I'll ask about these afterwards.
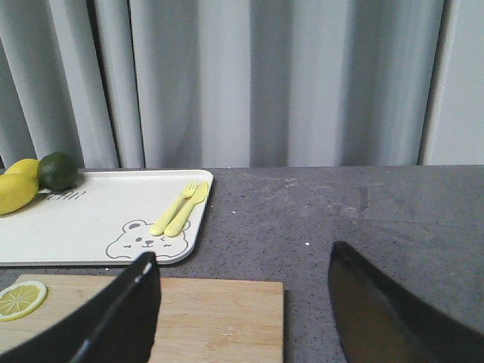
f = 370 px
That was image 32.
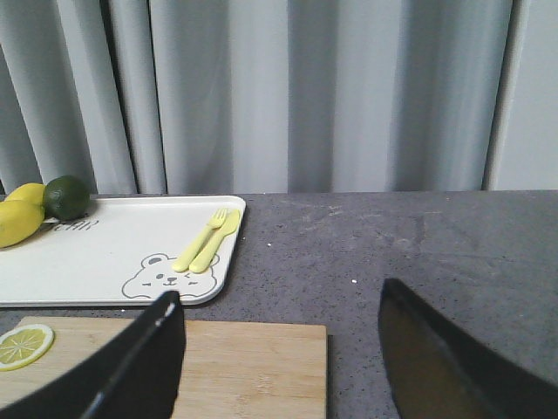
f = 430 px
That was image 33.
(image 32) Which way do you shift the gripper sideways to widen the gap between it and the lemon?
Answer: right
